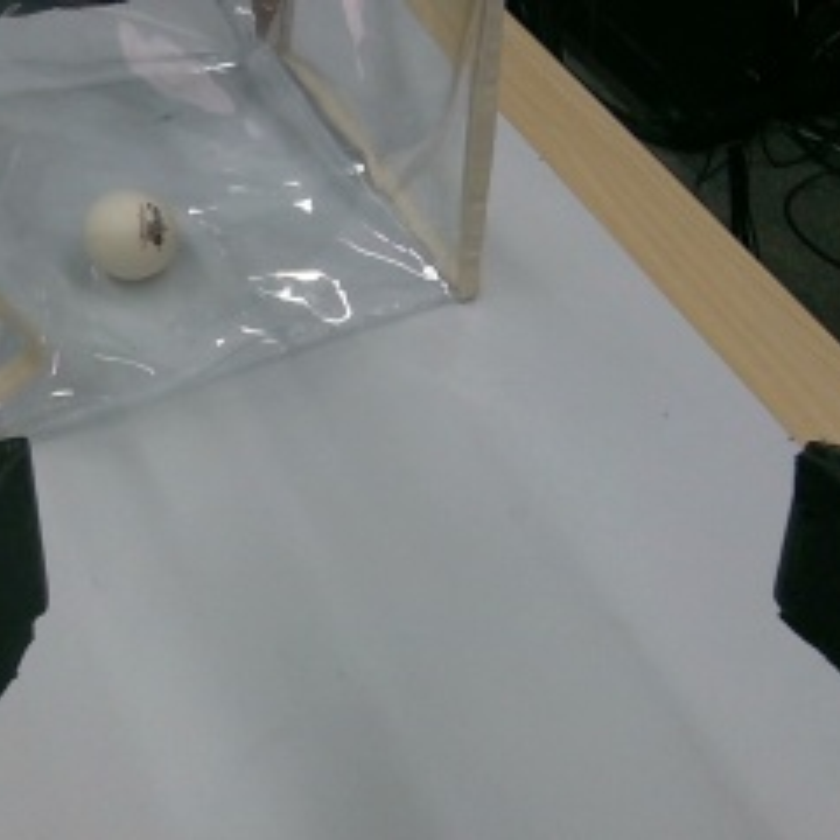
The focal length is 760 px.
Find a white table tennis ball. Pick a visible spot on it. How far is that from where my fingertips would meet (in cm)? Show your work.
Where the fingertips would meet: pixel (405, 463), depth ~ 11.2 cm
White table tennis ball: pixel (131, 236), depth ~ 32.5 cm
Forward = object depth - fingertip depth = 32.5 - 11.2 = 21.3 cm
Right of the fingertips ~ -10.0 cm
Down from the fingertips ~ -8.5 cm
Distance = sqrt(forward**2 + right**2 + down**2) = sqrt(21.3**2 + (-10.0)**2 + (-8.5)**2) = 25.0 cm
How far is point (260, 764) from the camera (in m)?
0.24
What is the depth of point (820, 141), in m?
1.52
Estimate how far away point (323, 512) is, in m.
0.29
